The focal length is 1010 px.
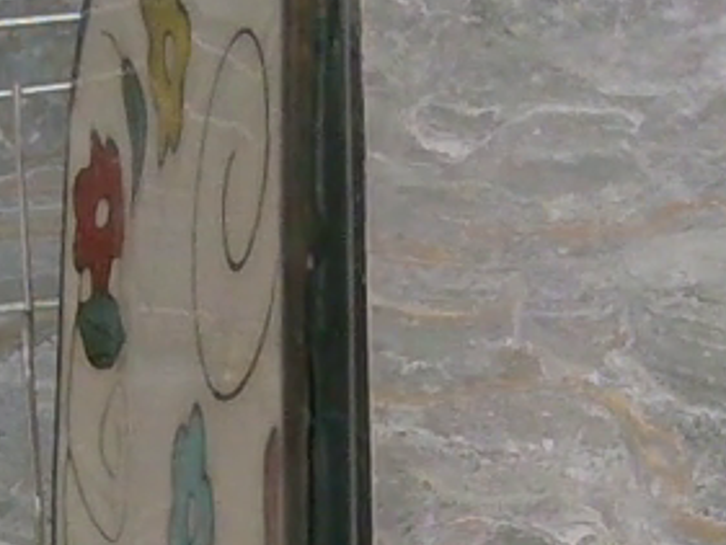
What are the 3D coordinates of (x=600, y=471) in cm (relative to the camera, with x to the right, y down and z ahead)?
(6.8, 5.7, 28.8)

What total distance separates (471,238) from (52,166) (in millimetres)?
128

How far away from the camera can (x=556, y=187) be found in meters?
0.31

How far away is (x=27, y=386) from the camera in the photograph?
0.958 ft

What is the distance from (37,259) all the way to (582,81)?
173 mm

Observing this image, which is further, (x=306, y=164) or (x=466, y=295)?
(x=466, y=295)

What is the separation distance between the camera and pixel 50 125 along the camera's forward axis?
0.31 metres

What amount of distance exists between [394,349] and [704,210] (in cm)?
10.1

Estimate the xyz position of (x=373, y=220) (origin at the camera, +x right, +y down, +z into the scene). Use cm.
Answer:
(0.3, -1.5, 30.5)

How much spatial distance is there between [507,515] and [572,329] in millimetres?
57

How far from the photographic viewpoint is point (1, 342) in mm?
295

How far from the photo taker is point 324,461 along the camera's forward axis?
6.8 cm

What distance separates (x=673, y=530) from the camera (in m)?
0.28

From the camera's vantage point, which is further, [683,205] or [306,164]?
[683,205]

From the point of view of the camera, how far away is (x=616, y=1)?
322 mm

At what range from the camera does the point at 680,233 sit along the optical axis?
0.30 meters
